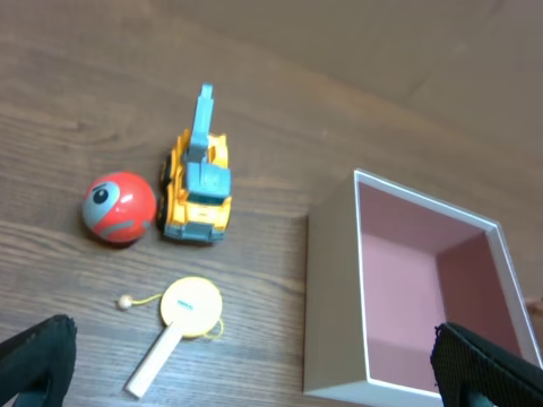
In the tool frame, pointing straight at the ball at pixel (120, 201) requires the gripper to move down.
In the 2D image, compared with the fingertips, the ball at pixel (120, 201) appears higher.
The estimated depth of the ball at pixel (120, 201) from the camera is 282 mm.
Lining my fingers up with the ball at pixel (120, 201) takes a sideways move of 105 mm left.
